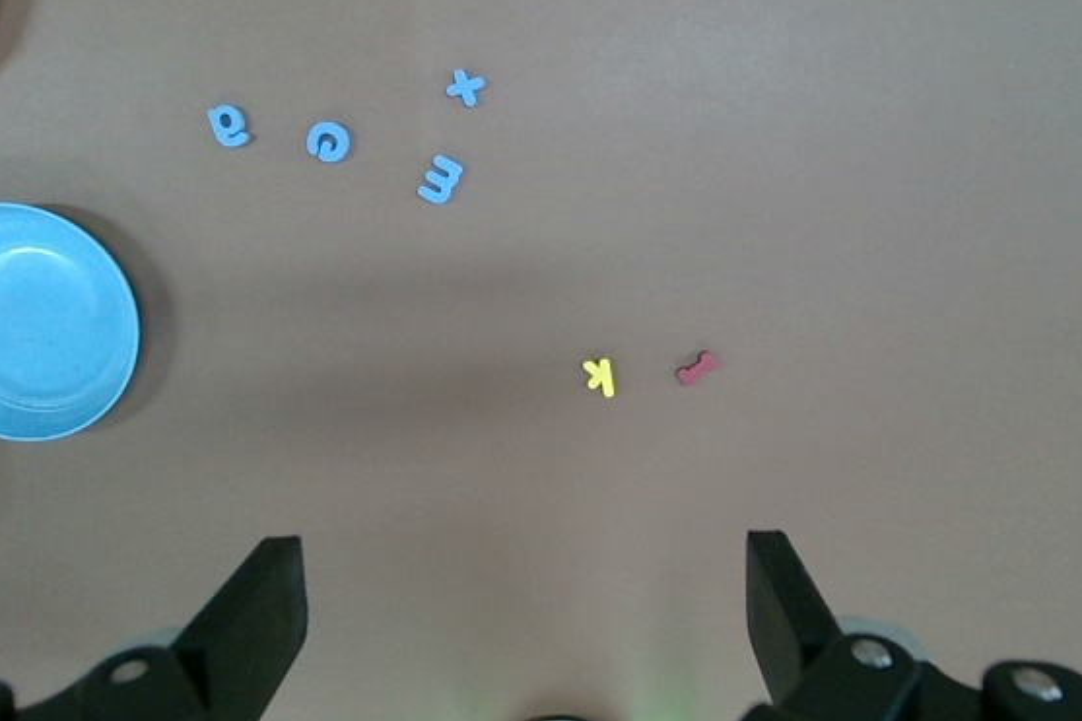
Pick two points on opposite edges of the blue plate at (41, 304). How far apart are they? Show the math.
Physical size ≈ 19.3 cm
Edges: (44, 210), (44, 440)
Size in pixels = 440 − 210 = 230 px
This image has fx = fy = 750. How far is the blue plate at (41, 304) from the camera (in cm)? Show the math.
Distance = focal length × physical size / size in pixels = 750 × 19.3 / 230 = 62.9 cm
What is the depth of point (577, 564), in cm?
67.0
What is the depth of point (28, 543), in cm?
66.6
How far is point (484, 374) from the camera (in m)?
0.64
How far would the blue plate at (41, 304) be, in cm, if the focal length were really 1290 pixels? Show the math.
Distance = focal length × physical size / size in pixels = 1290 × 19.3 / 230 = 108.2 cm
